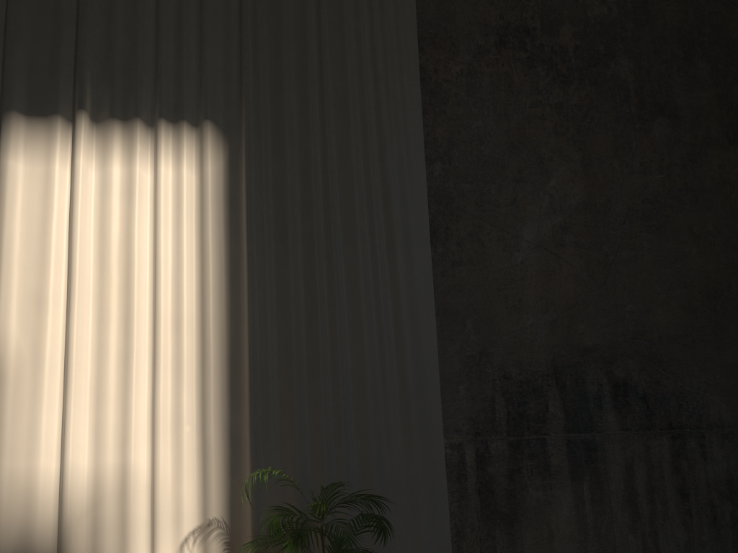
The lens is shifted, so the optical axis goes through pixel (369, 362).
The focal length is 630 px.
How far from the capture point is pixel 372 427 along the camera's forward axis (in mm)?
5245

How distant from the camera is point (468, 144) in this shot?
6.03 m

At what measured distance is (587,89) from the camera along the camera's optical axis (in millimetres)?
6337

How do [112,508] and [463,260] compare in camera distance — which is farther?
[463,260]

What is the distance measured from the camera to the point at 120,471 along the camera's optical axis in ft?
16.1

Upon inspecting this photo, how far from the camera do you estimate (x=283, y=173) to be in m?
5.52

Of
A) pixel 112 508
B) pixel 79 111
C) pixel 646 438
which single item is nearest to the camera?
pixel 112 508

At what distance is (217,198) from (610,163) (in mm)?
3805

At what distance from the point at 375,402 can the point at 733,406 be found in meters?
3.44

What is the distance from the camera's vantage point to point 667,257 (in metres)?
6.14

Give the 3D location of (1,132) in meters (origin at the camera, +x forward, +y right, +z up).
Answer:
(5.19, -3.01, 1.89)

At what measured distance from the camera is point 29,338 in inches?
196

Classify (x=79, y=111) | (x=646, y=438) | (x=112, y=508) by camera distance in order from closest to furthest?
1. (x=112, y=508)
2. (x=79, y=111)
3. (x=646, y=438)

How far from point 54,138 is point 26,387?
6.85ft

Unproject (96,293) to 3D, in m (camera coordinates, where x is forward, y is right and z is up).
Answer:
(5.15, -2.21, 0.56)

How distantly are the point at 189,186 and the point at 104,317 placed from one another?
1321 millimetres

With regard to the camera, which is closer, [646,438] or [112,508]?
[112,508]

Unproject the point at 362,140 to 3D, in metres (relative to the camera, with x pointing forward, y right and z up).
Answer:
(5.72, -0.06, 2.01)

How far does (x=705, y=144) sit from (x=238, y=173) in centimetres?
468

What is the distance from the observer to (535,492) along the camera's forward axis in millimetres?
5535

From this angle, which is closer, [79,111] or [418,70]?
[79,111]

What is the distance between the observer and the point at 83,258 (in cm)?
512

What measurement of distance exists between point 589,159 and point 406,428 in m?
3.26
